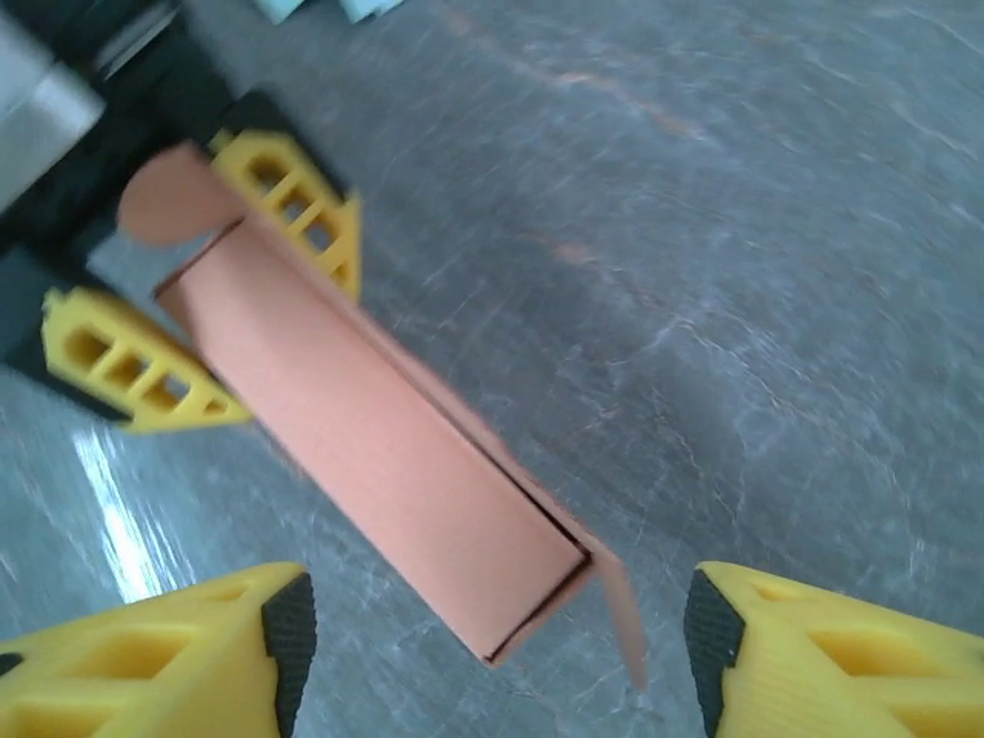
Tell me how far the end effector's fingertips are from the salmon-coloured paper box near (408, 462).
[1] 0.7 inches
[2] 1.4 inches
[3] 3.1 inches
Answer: [3]
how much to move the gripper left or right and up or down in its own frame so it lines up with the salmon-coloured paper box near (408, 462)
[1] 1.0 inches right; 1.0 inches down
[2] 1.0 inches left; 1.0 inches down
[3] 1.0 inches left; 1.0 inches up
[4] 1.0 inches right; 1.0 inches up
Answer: [2]
